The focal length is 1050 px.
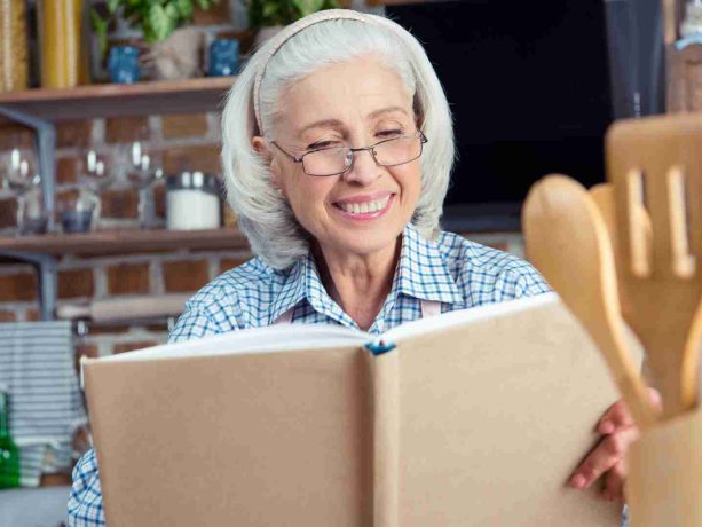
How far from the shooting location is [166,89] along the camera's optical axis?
2.42 meters

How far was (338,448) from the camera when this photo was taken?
0.81 m

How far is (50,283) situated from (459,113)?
3.74 feet

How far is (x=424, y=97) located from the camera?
59.8 inches

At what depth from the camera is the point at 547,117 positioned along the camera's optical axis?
7.82 ft

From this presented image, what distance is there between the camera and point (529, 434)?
89 centimetres

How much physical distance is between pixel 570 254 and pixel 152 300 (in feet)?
7.46

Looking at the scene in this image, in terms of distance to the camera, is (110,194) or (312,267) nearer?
(312,267)

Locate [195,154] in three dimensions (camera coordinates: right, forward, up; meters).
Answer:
(-0.39, 2.65, 0.28)

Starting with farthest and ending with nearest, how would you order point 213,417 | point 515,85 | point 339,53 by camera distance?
point 515,85, point 339,53, point 213,417

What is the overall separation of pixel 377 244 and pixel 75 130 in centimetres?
155

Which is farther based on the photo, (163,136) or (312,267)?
(163,136)

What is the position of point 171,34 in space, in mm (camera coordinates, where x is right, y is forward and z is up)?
(-427, 2496, 542)

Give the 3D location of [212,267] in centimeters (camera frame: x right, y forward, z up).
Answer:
(-35, 266, -1)

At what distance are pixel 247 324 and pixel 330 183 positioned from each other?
23 cm

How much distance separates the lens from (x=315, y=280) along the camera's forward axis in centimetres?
148

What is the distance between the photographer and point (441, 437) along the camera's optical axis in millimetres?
846

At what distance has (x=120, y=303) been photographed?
8.47 feet

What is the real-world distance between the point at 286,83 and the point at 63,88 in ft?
4.00

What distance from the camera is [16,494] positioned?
2.01m

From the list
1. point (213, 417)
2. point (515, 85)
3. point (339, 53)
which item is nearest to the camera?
point (213, 417)

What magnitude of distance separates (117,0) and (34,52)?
1.19ft
